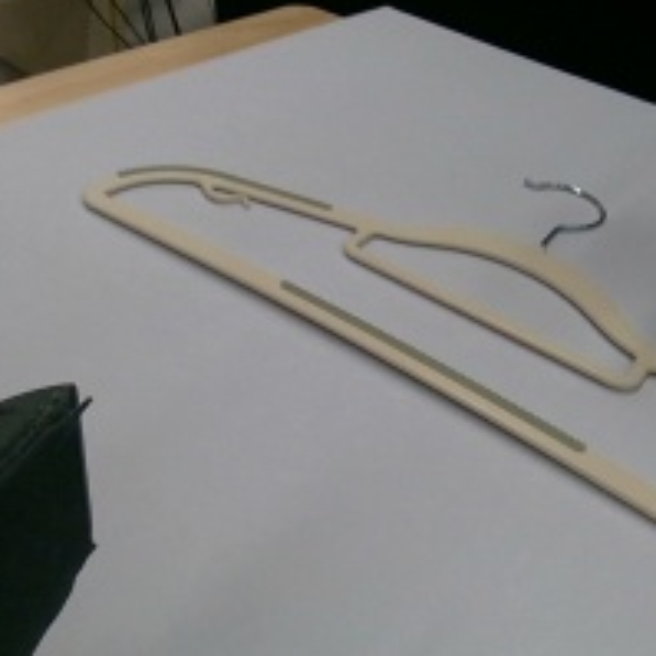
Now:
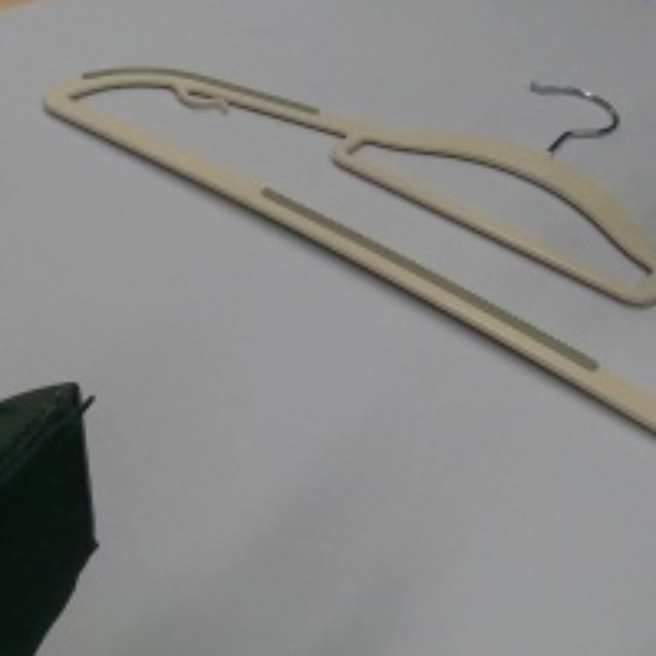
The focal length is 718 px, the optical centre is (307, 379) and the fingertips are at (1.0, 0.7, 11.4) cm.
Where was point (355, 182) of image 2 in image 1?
[365, 274]
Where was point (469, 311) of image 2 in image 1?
[465, 394]
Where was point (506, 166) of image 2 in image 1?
[501, 258]
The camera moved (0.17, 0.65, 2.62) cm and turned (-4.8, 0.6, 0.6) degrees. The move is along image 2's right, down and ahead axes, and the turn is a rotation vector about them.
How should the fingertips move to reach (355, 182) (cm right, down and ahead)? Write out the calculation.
In image 1: (365, 274)
Lens distortion: small
Corrected for the turn = (365, 274) rotated by (4.8, -0.6, -0.6) degrees = (357, 211)
Disparity in y = 211 − 182 = 29 px
Pixels from centre = 211 − 379 = -168 px
Depth = (focal length × move down − pixels from centre × move ahead) ÷ disparity = (718 × 0.65 − (-168) × 2.62) ÷ 29 = (466.7 − (-440.16)) ÷ 29 = 906.86 ÷ 29 = 31.3 cm
Right of the camera = (x − centre x) × depth ÷ focal length = (355 − 307) × 31.3 ÷ 718 = 2.1 cm
Down from the camera = (y − centre y) × depth ÷ focal length = (182 − 379) × 31.3 ÷ 718 = -8.6 cm
Offset = (right, down, depth) − fingertips = (2.1, -8.6, 31.3) − (1.0, 0.7, 11.4) = (1.1, -9.3, 19.9) cm
Is that point where the fingertips would close? no
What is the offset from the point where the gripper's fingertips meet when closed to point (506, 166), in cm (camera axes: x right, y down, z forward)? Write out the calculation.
In image 1: (501, 258)
Lens distortion: small
Corrected for the turn = (501, 258) rotated by (4.8, -0.6, -0.6) degrees = (495, 194)
Disparity in y = 194 − 166 = 28 px
Pixels from centre = 194 − 379 = -185 px
Depth = (focal length × move down − pixels from centre × move ahead) ÷ disparity = (718 × 0.65 − (-185) × 2.62) ÷ 28 = (466.7 − (-484.7)) ÷ 28 = 951.4 ÷ 28 = 34.0 cm
Right of the camera = (x − centre x) × depth ÷ focal length = (506 − 307) × 34.0 ÷ 718 = 9.4 cm
Down from the camera = (y − centre y) × depth ÷ focal length = (166 − 379) × 34.0 ÷ 718 = -10.1 cm
Offset = (right, down, depth) − fingertips = (9.4, -10.1, 34.0) − (1.0, 0.7, 11.4) = (8.4, -10.8, 22.6) cm
Is that point where the fingertips would close? no
